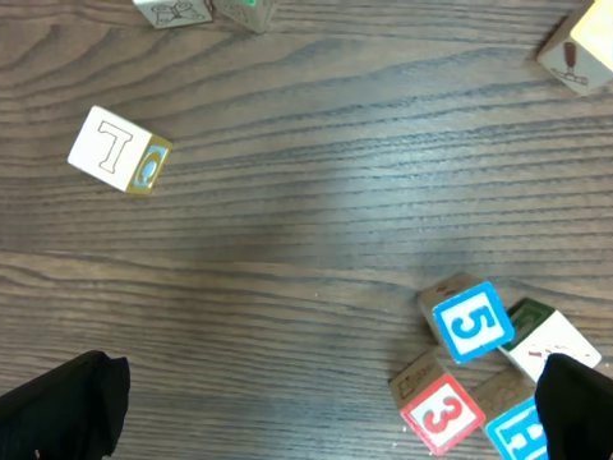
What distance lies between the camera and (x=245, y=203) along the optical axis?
0.22m

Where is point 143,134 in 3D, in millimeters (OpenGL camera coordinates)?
(-73, 43, -189)

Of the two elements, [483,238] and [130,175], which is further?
[483,238]

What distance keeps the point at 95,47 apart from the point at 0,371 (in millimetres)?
181

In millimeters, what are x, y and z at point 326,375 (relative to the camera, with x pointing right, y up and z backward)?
(11, -77, -221)

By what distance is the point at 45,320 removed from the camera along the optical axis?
0.23 meters

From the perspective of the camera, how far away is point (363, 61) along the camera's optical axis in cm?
21.4

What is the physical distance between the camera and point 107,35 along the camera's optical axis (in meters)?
0.22

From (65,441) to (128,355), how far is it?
6.15 inches

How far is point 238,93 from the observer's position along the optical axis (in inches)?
8.53

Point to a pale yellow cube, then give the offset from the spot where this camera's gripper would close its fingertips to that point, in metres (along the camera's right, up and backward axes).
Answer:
(603, 37), offset (0.130, 0.119, -0.084)

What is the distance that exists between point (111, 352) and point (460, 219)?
0.20 m

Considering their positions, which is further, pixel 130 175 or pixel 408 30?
pixel 408 30

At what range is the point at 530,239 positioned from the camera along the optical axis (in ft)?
0.70

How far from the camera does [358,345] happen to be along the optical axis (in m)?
0.22

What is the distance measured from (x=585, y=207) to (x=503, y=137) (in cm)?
5.7

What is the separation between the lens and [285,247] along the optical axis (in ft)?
0.72
